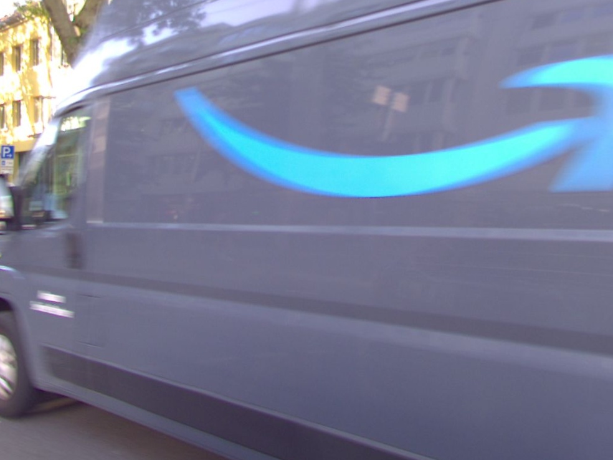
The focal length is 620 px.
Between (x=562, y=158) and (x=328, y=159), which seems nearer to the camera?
(x=562, y=158)

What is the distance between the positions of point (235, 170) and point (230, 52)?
1.61 ft

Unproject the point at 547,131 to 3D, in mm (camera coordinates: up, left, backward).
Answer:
(252, -626, -1655)

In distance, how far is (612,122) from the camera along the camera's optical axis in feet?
5.20

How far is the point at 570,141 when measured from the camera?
5.40ft

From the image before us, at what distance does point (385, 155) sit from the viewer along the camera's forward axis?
2.06m

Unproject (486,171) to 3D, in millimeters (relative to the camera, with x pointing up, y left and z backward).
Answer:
(164, -510, -1801)

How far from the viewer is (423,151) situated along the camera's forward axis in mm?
1967

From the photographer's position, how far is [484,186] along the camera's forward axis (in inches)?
70.9

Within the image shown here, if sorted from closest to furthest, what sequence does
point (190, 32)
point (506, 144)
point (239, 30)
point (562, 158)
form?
point (562, 158) → point (506, 144) → point (239, 30) → point (190, 32)

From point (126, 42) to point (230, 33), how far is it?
83 centimetres

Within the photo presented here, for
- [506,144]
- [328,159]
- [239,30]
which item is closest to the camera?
[506,144]

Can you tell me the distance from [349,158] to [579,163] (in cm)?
76

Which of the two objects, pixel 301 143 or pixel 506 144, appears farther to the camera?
pixel 301 143

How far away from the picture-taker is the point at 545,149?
1697 millimetres

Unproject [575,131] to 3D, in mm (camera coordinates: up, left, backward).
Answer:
(248, -688, -1634)

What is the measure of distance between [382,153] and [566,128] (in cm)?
60

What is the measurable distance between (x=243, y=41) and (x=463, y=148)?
110cm

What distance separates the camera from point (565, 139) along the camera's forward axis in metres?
1.66

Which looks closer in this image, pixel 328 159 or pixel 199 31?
pixel 328 159

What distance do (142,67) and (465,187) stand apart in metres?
1.81

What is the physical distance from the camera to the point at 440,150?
1921mm

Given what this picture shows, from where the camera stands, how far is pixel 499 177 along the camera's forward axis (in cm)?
178
